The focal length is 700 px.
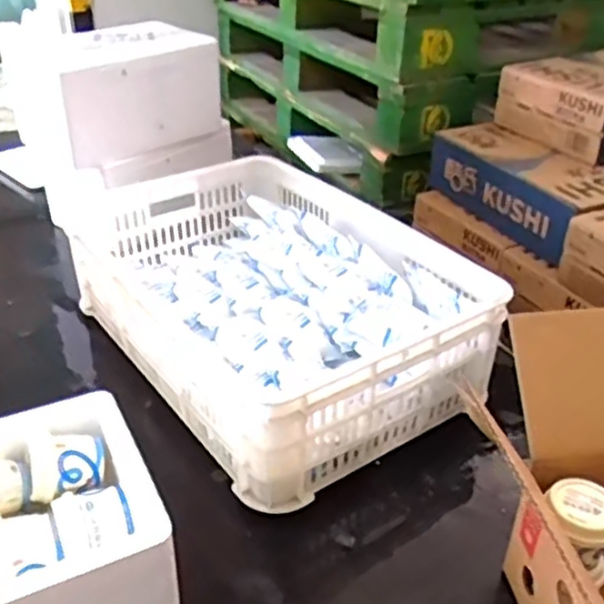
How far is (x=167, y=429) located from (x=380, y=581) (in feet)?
1.25

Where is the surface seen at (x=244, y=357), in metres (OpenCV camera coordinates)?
(-0.076, 0.074, 0.928)

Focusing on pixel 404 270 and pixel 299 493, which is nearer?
pixel 299 493

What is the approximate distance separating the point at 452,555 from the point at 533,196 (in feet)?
2.14

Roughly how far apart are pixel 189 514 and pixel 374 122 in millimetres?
970

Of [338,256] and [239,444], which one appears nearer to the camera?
[239,444]

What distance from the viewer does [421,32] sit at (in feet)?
4.50

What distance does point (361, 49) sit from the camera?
1510mm

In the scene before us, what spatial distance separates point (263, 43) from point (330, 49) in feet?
1.19

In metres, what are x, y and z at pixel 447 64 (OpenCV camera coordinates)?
(0.298, -0.485, 1.434)

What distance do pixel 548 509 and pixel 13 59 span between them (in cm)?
122.2

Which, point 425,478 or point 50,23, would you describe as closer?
point 425,478

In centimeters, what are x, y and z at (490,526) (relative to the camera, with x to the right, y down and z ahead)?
(21.0, 24.9, 79.1)

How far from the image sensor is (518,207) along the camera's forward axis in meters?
1.24

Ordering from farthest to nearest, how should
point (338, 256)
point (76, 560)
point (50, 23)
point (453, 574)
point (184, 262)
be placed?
1. point (50, 23)
2. point (184, 262)
3. point (338, 256)
4. point (453, 574)
5. point (76, 560)

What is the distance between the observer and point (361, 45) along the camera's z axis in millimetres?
1511

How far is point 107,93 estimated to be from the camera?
1189 mm

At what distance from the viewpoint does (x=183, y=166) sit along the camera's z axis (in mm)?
1367

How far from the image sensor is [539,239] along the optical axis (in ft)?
3.98

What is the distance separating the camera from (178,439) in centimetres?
97.2

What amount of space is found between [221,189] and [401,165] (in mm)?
462

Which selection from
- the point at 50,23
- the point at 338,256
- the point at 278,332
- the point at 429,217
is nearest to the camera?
the point at 278,332

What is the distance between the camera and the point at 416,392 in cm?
88.1
